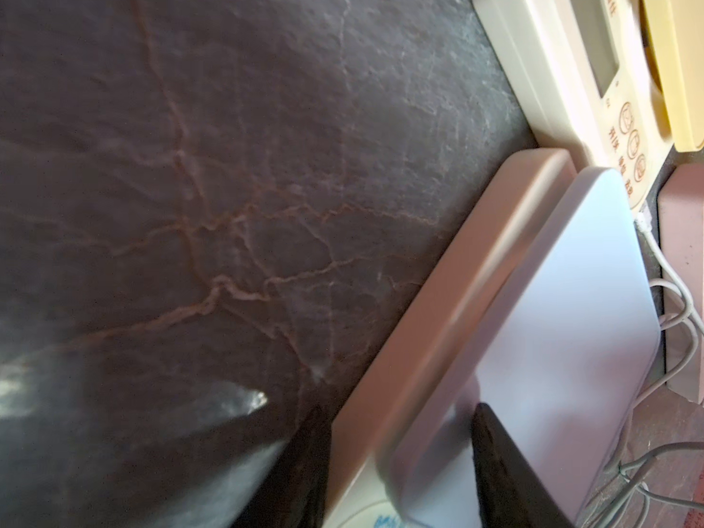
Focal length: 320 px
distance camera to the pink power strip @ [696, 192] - 0.208 meters
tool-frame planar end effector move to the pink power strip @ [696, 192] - 0.191 meters to the right, then 0.019 meters up
